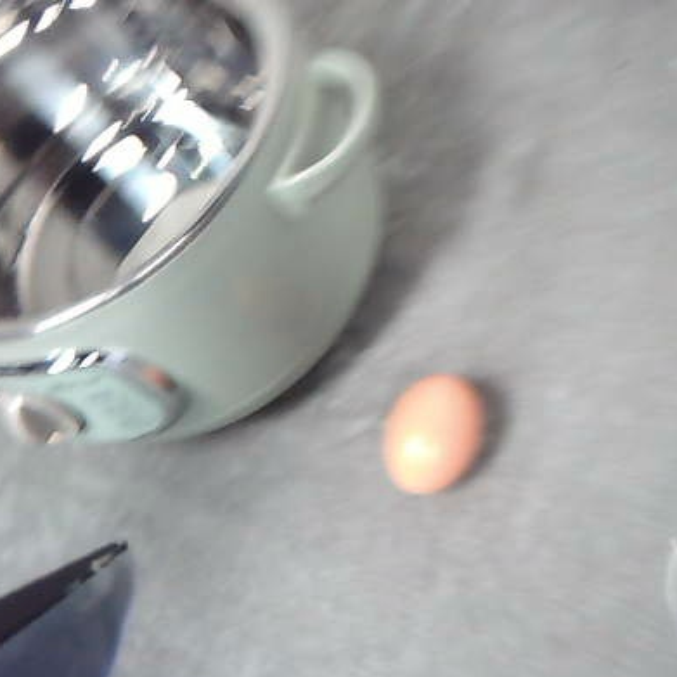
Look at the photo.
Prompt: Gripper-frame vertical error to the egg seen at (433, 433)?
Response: Down by 2.5 inches.

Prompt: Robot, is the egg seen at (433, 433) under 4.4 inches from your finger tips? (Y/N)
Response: N.

